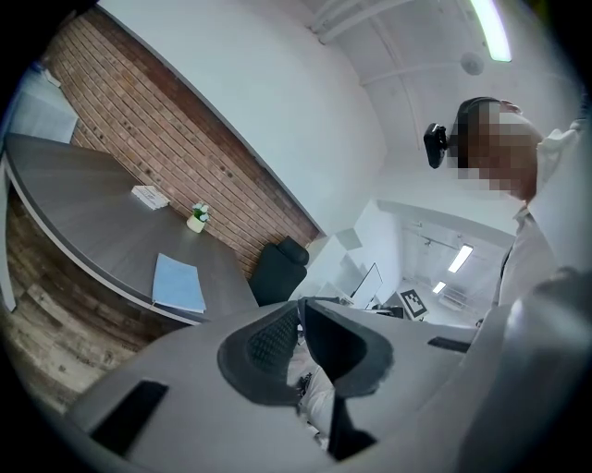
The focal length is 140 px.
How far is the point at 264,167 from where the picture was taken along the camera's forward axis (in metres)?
1.042

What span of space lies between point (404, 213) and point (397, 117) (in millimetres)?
1259

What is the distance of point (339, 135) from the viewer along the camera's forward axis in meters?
1.174

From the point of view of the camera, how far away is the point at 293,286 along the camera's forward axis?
1.317 metres

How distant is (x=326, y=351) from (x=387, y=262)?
348.7cm

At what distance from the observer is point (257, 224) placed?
1165 mm

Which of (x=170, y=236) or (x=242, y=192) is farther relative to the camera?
(x=242, y=192)

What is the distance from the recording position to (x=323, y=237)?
153.3 centimetres

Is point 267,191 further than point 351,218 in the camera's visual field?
No

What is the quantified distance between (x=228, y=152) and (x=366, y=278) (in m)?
2.442

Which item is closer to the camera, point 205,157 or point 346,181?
point 205,157

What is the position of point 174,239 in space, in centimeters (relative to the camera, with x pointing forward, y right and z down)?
(51.2, -55.7, 2.9)

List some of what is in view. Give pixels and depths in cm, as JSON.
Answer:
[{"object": "notebook", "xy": [178, 285], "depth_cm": 32.4}]

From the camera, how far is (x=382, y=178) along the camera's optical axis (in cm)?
156.8

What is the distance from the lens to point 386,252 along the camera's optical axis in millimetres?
2630

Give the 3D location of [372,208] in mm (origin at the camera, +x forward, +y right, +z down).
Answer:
(1485, 860, -289)

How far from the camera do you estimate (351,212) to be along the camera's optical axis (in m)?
1.474

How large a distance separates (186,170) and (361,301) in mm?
3012
